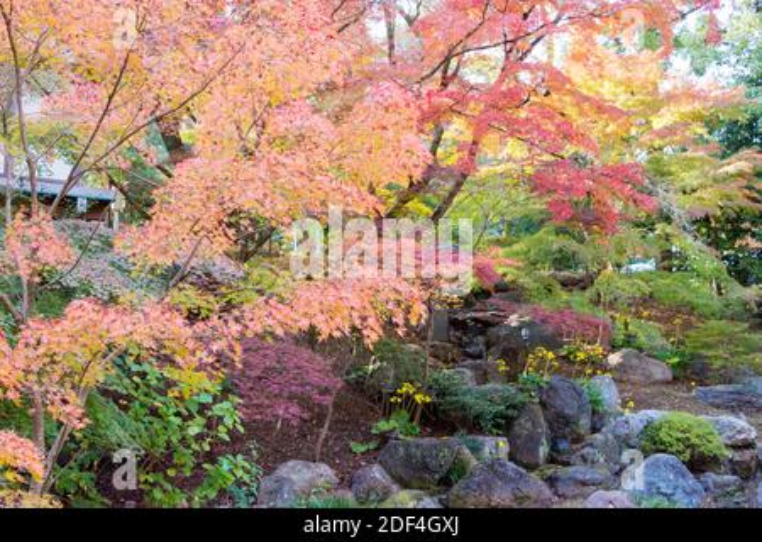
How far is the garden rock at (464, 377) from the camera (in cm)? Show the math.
Opposite edges: (458, 367), (474, 385)
True size ≈ 27.9 cm
Size in the image = √((474 − 458)² + (385 − 367)²) = 24 px
Focal length ≈ 750 px
Distance from the camera = focal length × true size ÷ size in the image = 750 × 27.9 ÷ 24 = 871.9 cm
